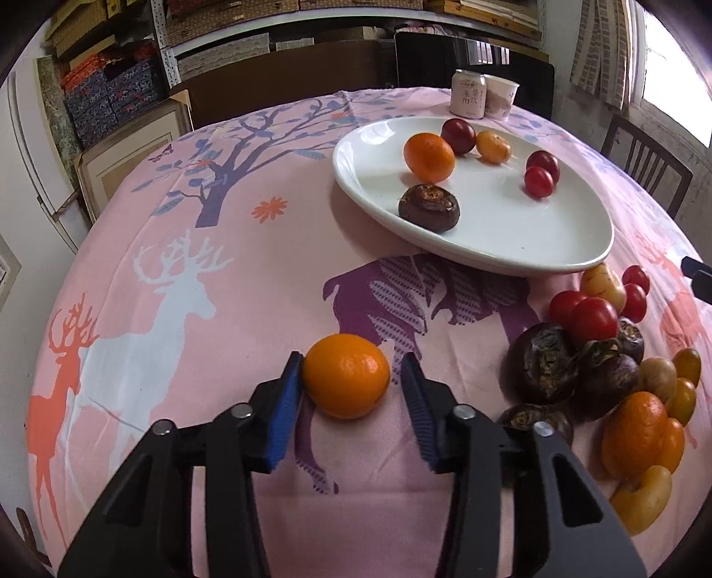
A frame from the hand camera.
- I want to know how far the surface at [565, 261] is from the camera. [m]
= 0.15
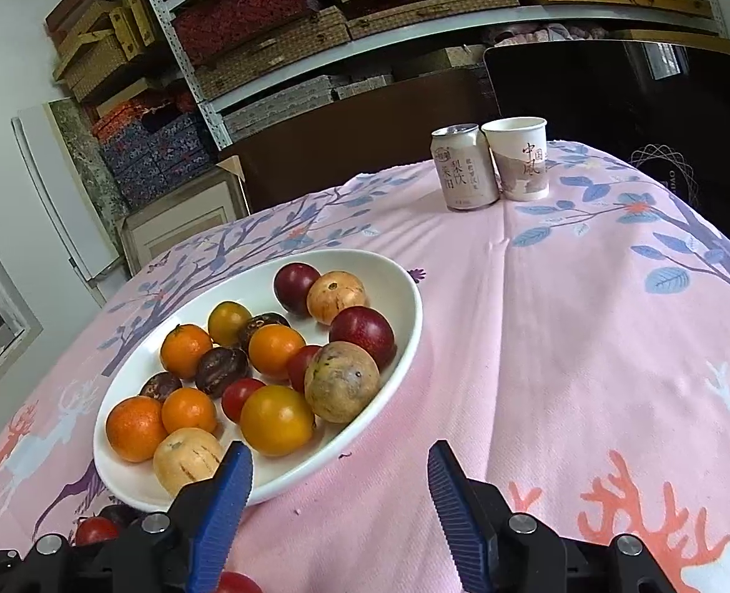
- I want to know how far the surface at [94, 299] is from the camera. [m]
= 1.31
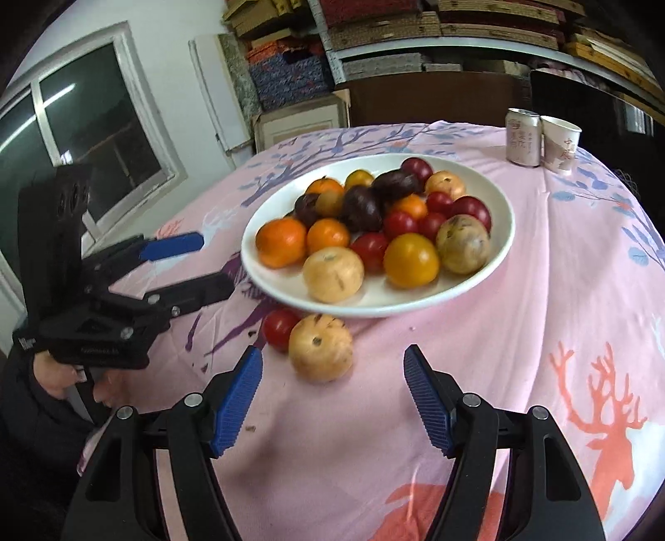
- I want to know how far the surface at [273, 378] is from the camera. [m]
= 0.16
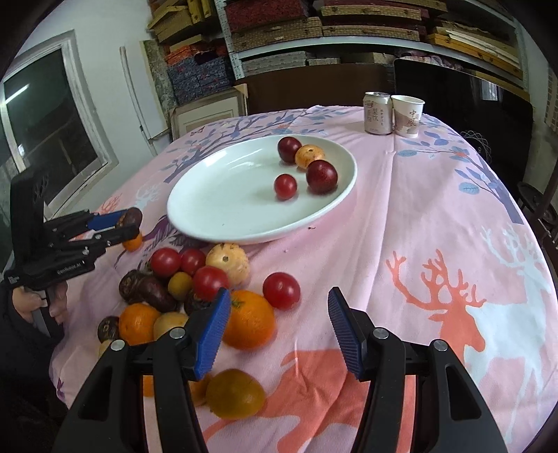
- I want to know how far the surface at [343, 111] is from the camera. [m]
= 0.52
